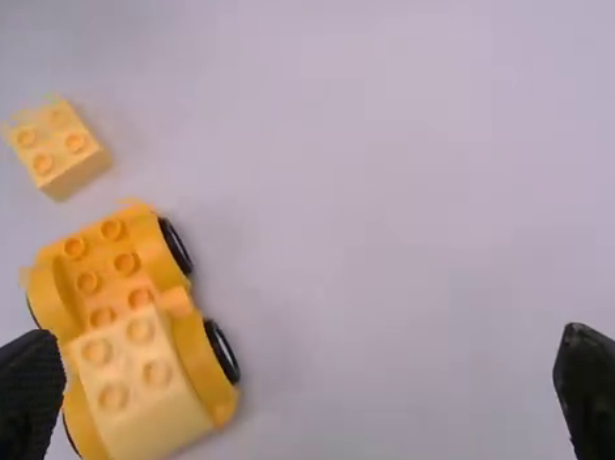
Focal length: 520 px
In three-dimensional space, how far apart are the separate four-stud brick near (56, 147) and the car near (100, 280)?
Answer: About 6.7 cm
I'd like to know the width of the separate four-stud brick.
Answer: About 3.3 cm
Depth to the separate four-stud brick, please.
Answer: About 23.0 cm
